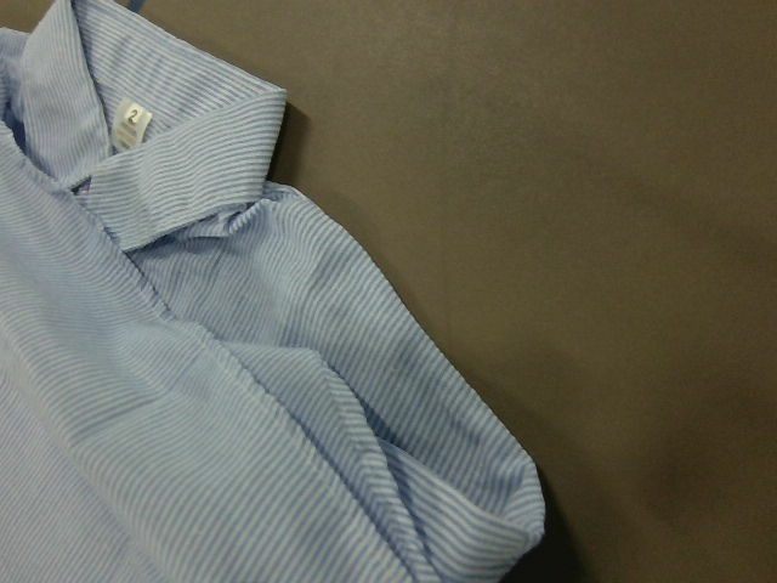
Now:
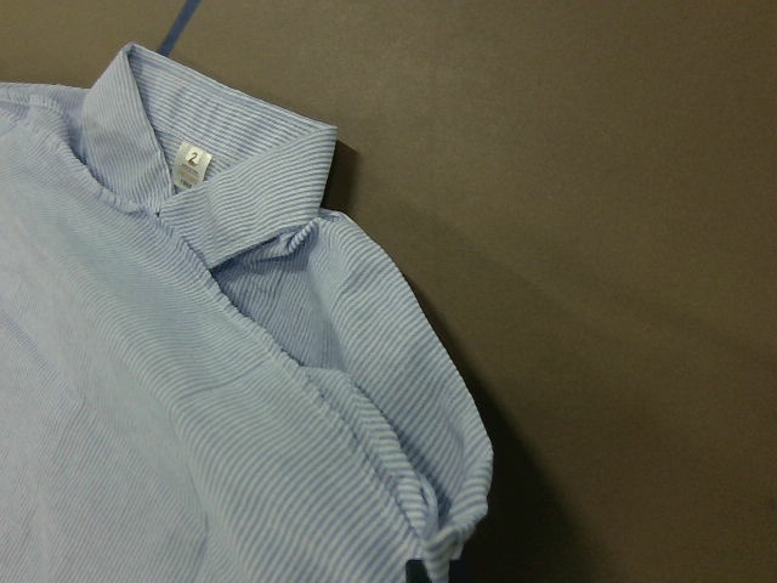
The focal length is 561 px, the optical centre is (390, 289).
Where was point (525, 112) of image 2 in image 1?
[564, 78]
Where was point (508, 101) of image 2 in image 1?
[544, 63]
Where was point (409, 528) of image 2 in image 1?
out of view
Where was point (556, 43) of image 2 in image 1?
out of view
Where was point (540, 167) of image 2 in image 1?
[580, 147]
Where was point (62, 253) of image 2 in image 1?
out of view
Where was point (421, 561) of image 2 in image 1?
out of view
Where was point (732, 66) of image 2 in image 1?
out of view
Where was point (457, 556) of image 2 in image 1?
out of view
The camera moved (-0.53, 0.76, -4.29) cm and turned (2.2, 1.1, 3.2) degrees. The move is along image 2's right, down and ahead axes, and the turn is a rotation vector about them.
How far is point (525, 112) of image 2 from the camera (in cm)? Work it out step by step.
In image 1: (564, 78)
Lens distortion: small
With the camera's turn undone = (564, 78) rotated by (-2.2, -1.1, -3.2) degrees = (539, 94)
Parallax in y = 94 - 112 = -18 px
Pixels from centre = 94 - 289 = -195 px
Depth = (focal length * move down - pixels from centre * move ahead) / parallax = (561 * 0.76 - (-195) * (-4.29)) / (-18) = (426.36 - 836.55) / (-18) = -410.19 / (-18) = 22.8 cm
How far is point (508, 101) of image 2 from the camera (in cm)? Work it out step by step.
In image 1: (544, 63)
Lens distortion: small
With the camera's turn undone = (544, 63) rotated by (-2.2, -1.1, -3.2) degrees = (518, 81)
Parallax in y = 81 - 101 = -20 px
Pixels from centre = 81 - 289 = -208 px
Depth = (focal length * move down - pixels from centre * move ahead) / parallax = (561 * 0.76 - (-208) * (-4.29)) / (-20) = (426.36 - 892.32) / (-20) = -465.96 / (-20) = 23.3 cm
